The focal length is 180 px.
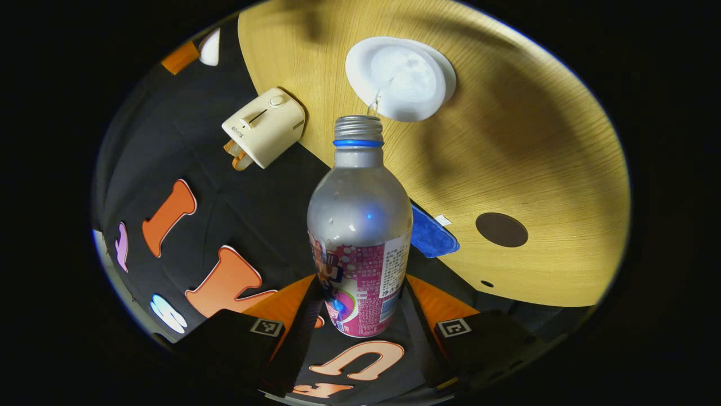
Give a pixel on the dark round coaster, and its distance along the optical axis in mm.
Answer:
[501, 229], 206 mm

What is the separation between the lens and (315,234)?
3.61 inches

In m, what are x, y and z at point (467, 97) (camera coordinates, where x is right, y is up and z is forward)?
(0.090, 0.103, 0.102)

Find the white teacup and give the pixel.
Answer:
(401, 79)

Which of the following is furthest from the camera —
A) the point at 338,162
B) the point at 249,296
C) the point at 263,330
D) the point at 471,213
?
the point at 249,296

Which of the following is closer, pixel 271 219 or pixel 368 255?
pixel 368 255

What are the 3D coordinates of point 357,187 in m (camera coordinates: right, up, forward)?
(-0.001, 0.010, 0.085)

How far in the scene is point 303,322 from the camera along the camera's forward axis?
0.252 feet

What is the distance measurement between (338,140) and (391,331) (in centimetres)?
55.0

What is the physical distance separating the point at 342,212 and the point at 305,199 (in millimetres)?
371

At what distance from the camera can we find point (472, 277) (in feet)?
1.383

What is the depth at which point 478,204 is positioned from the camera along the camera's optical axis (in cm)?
20.8

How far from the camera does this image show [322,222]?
0.286 ft

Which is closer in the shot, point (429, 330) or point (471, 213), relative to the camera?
point (429, 330)

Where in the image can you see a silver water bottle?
(359, 225)

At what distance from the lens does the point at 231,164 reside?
16.13 inches

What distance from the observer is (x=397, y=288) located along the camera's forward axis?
108mm

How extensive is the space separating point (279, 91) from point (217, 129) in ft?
1.025

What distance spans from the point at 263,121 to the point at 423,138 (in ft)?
0.862

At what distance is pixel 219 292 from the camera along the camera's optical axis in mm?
300
